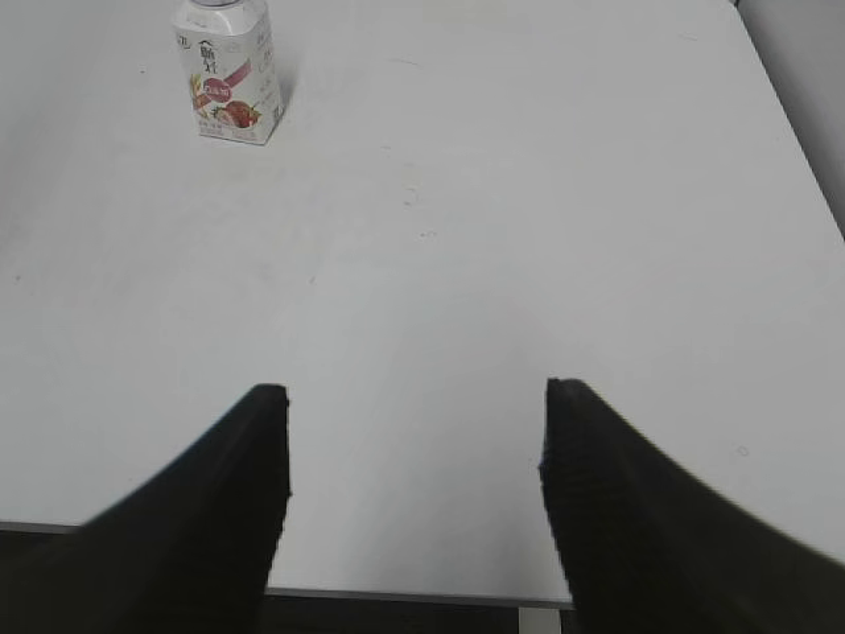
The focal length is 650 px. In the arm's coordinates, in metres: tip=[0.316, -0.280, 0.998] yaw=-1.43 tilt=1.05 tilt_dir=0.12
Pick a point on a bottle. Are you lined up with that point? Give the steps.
Bottle: pixel (229, 79)
Going straight down, the gripper lands: below the image
Gap right in the image: about -0.119 m
Gap up in the image: about 0.337 m
Image right, in the arm's axes = (cos(yaw), sin(yaw)) = (cos(-1.43), sin(-1.43)) = (0.140, -0.990)
Image up, in the arm's axes = (-sin(yaw), cos(yaw)) = (0.990, 0.140)
Move = gap right * image right + gap up * image up = -0.119 * (0.140, -0.990) + 0.337 * (0.990, 0.140) = (0.317, 0.165) m
New position = tip + move = (0.316, -0.280) + (0.317, 0.165) = (0.633, -0.115) m
Length of the move = sqrt(0.317^2 + 0.165^2) = 0.357 m
Lined up (within 0.02 m)? 0.357 >= 0.02, so no
